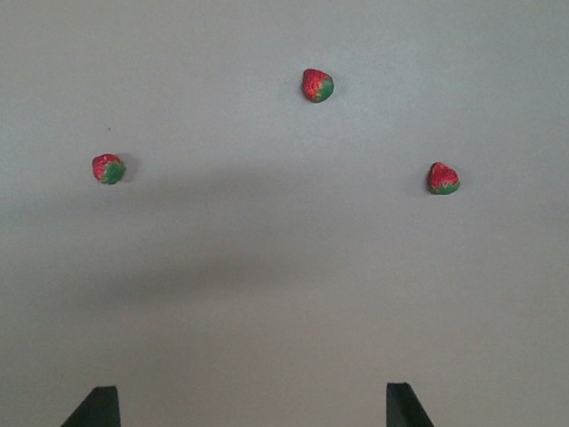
Determine the axial distance between the fingertips and the strawberry seen at column 318, row 86. I need it in inches. Around 13.1 in.
Give me the in-plane correction for aiming the gripper at the strawberry seen at column 318, row 86. I need it in inches. Right: 2.0 in, up: 6.6 in.
